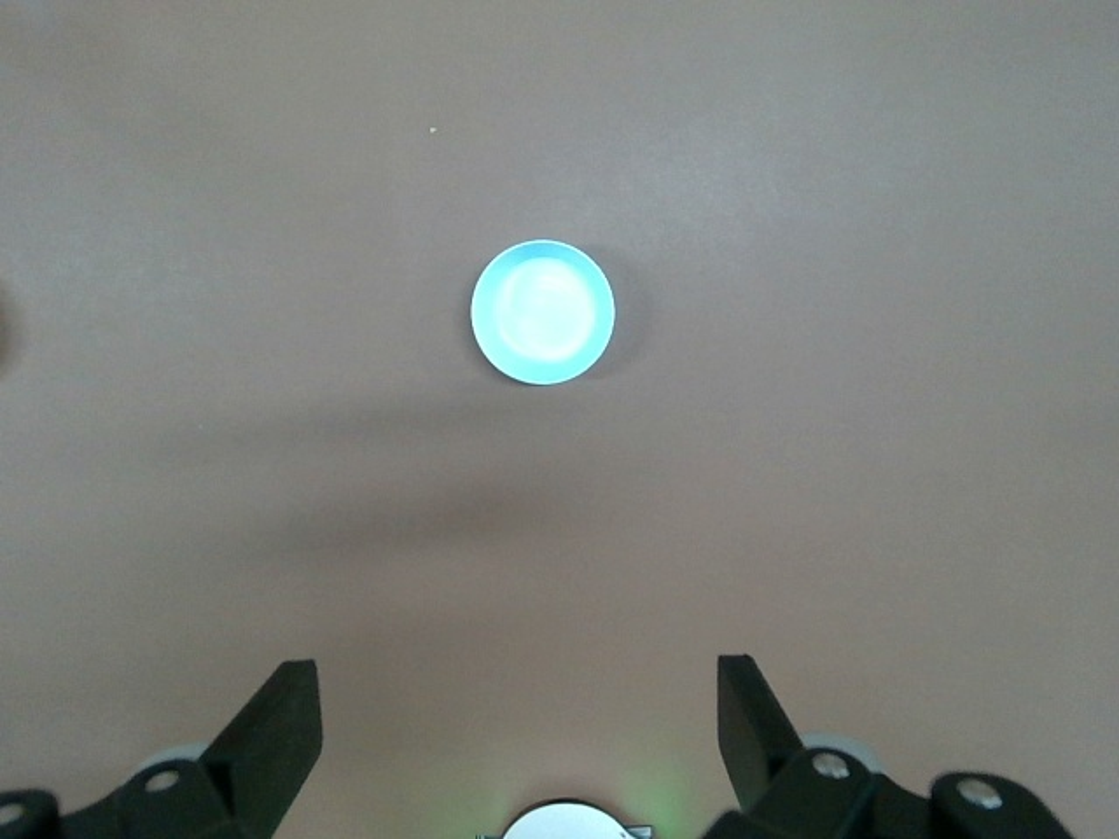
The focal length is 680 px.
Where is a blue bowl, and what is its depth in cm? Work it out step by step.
Position in the image: (544, 313)
Opposite edges: (471, 312), (616, 312)
Size in pixels = 616 - 471 = 145 px
Actual size ~ 12.2 cm
Distance = focal length * actual size / size in pixels = 680 * 12.2 / 145 = 57.2 cm
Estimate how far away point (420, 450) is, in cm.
62.9
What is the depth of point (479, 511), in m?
0.641
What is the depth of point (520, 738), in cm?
69.1
